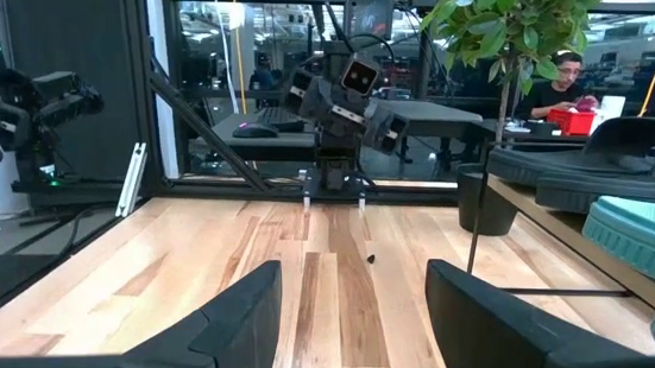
the black slide at (612, 156) horizontal side vs hand:
right
forward distance from the gripper tips along the gripper's pointing direction to the black slide at (612, 156) (cm):
28.3
